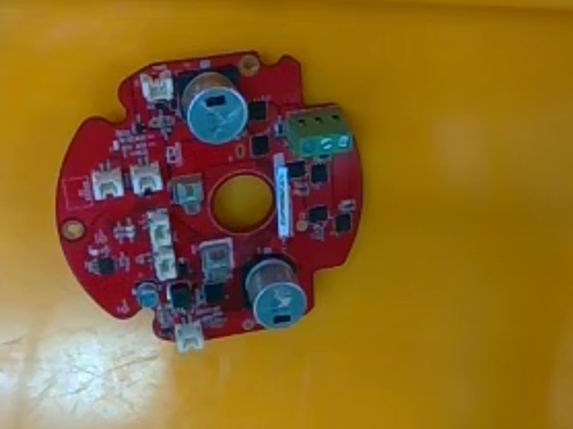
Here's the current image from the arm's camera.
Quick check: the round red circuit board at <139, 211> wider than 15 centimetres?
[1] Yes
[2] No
2
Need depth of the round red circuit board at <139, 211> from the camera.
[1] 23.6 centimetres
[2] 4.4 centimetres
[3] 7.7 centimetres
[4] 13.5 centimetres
1
